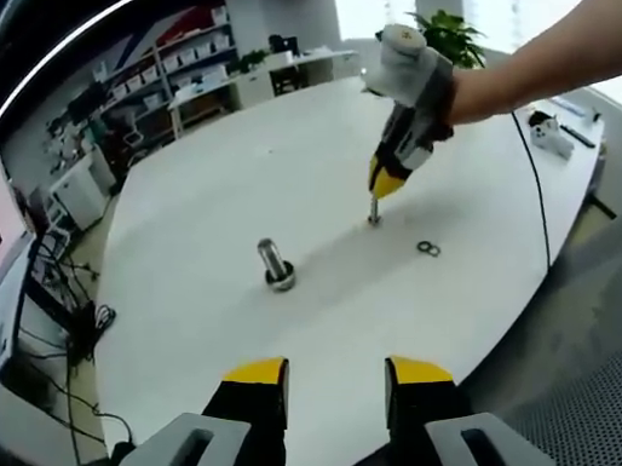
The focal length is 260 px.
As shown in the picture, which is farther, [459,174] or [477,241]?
[459,174]

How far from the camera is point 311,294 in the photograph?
294 millimetres

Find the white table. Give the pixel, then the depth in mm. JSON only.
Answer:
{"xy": [208, 193], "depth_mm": 525}

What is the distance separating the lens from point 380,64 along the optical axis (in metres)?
0.183

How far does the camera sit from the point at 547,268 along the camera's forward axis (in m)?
0.231

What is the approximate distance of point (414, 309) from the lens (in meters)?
0.252

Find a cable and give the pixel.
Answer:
(540, 197)

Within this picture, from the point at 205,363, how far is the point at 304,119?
71.2cm

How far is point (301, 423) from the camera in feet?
0.626

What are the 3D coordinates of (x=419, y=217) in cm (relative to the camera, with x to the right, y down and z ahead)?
(15.7, -2.4, 34.9)

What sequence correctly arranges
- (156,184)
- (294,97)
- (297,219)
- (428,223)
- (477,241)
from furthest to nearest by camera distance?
(294,97) > (156,184) > (297,219) > (428,223) > (477,241)

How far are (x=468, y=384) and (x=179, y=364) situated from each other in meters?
0.324

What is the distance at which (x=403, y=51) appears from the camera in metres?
0.162

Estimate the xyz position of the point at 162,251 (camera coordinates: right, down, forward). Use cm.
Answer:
(-27.6, 3.0, 41.7)

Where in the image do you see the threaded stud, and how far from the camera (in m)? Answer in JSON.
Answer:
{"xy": [276, 263], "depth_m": 0.284}

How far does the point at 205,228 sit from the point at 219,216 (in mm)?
36

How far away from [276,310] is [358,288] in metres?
0.099

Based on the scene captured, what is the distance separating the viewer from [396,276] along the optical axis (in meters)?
0.286

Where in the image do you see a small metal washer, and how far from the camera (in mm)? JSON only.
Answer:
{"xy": [424, 246], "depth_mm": 309}

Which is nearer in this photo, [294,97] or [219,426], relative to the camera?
[219,426]

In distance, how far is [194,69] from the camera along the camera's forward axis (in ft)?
11.927
